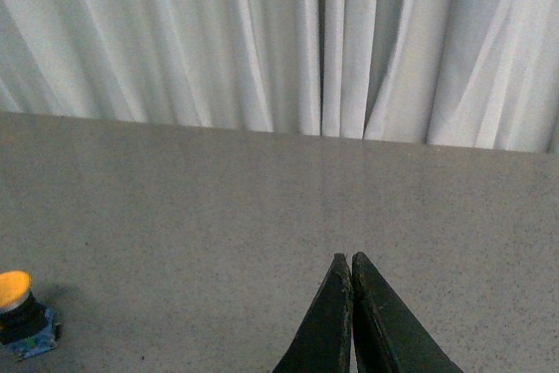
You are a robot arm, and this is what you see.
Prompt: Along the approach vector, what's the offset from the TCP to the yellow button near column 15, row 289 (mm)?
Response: 148 millimeters.

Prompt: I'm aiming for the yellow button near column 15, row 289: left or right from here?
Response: Pretty sure it's left.

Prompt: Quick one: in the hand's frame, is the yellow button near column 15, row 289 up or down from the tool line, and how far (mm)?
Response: It's 166 millimeters down.

